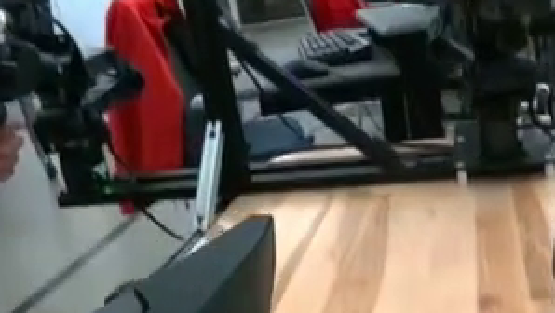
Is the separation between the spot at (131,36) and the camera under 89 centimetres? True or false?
false

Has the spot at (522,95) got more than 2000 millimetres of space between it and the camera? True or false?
false

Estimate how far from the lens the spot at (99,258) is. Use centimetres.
approx. 300.0 centimetres

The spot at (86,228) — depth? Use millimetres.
approx. 3394 millimetres

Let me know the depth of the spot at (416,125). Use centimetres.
approx. 124.4 centimetres

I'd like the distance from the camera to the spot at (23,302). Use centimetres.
approx. 268.1 centimetres

